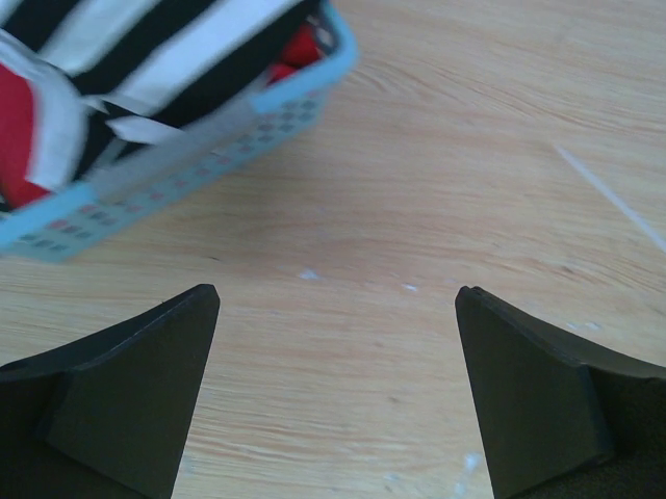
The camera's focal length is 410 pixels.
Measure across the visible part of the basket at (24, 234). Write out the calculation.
True size ≈ 20.9 cm
Edges: (32, 257), (354, 40)
Size in pixels = √((354 - 32)² + (257 - 40)²) = 388 px
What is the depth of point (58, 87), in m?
0.20
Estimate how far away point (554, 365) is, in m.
0.08
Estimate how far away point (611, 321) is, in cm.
28.1
